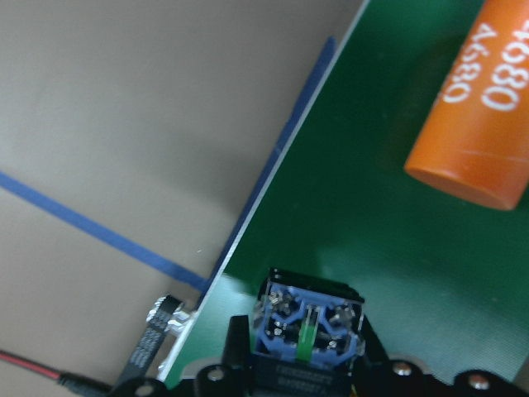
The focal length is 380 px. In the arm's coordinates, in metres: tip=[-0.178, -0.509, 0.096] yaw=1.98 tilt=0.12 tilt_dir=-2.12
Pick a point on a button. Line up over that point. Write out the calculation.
Button: at (307, 327)
Going straight down, the gripper lands at: (296, 337)
Gap right in the picture ~ 0.004 m
Gap up in the picture ~ 0.012 m
Picture right, in the arm's axes = (cos(yaw), sin(yaw)) = (cos(1.98), sin(1.98)) = (-0.398, 0.917)
Picture up, in the arm's axes = (-sin(yaw), cos(yaw)) = (-0.917, -0.398)
Move = gap right * picture right + gap up * picture up = 0.004 * (-0.398, 0.917) + 0.012 * (-0.917, -0.398) = (-0.013, -0.001) m
New position = tip + move = (-0.178, -0.509) + (-0.013, -0.001) = (-0.191, -0.510) m
Length of the move = sqrt((-0.013)**2 + (-0.001)**2) = 0.013 m
Already lined up (within 0.02 m)? 0.013 < 0.02, so yes
